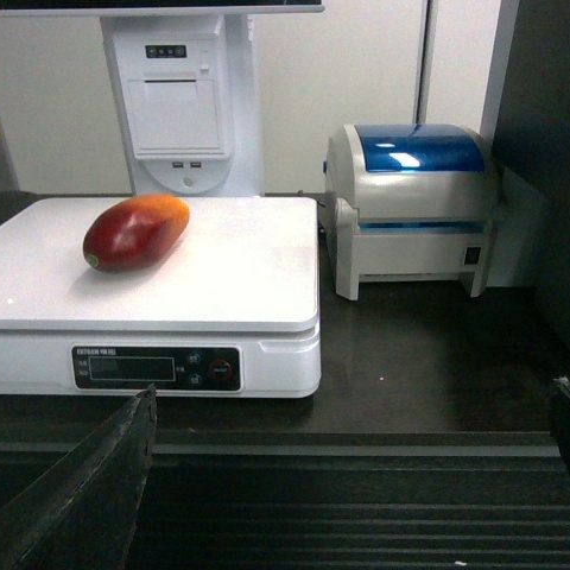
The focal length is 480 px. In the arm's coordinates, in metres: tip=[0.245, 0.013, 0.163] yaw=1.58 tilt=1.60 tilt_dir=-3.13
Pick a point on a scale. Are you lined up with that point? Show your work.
Scale: at (77, 341)
Where the gripper would land, going straight down: below the picture
Gap right in the picture ≈ -0.185 m
Gap up in the picture ≈ 0.224 m
Picture right, in the arm's axes = (cos(yaw), sin(yaw)) = (cos(1.58), sin(1.58)) = (-0.009, 1.000)
Picture up, in the arm's axes = (-sin(yaw), cos(yaw)) = (-1.000, -0.009)
Move = gap right × picture right + gap up × picture up = -0.185 × (-0.009, 1.000) + 0.224 × (-1.000, -0.009) = (-0.222, -0.187) m
Goal = tip + move = (0.245, 0.013) + (-0.222, -0.187) = (0.023, -0.174) m
Distance to move = √((-0.222)² + (-0.187)²) = 0.290 m
Lined up (within 0.02 m)? 0.290 ≥ 0.02, so no
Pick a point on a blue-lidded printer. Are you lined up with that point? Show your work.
Blue-lidded printer: at (410, 189)
Where the gripper would land, going straight down: below the picture
Gap right in the picture ≈ 0.092 m
Gap up in the picture ≈ 0.404 m
Picture right, in the arm's axes = (cos(yaw), sin(yaw)) = (cos(1.58), sin(1.58)) = (-0.009, 1.000)
Picture up, in the arm's axes = (-sin(yaw), cos(yaw)) = (-1.000, -0.009)
Move = gap right × picture right + gap up × picture up = 0.092 × (-0.009, 1.000) + 0.404 × (-1.000, -0.009) = (-0.405, 0.088) m
Goal = tip + move = (0.245, 0.013) + (-0.405, 0.088) = (-0.160, 0.101) m
Distance to move = √((-0.405)² + 0.088²) = 0.414 m
Lined up (within 0.02 m)? 0.414 ≥ 0.02, so no
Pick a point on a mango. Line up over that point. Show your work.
Mango: at (133, 234)
Where the gripper would land, going straight down: below the picture
Gap right in the picture ≈ -0.155 m
Gap up in the picture ≈ 0.293 m
Picture right, in the arm's axes = (cos(yaw), sin(yaw)) = (cos(1.58), sin(1.58)) = (-0.009, 1.000)
Picture up, in the arm's axes = (-sin(yaw), cos(yaw)) = (-1.000, -0.009)
Move = gap right × picture right + gap up × picture up = -0.155 × (-0.009, 1.000) + 0.293 × (-1.000, -0.009) = (-0.292, -0.158) m
Goal = tip + move = (0.245, 0.013) + (-0.292, -0.158) = (-0.047, -0.145) m
Distance to move = √((-0.292)² + (-0.158)²) = 0.332 m
Lined up to begin with (within 0.02 m)? 0.332 ≥ 0.02, so no
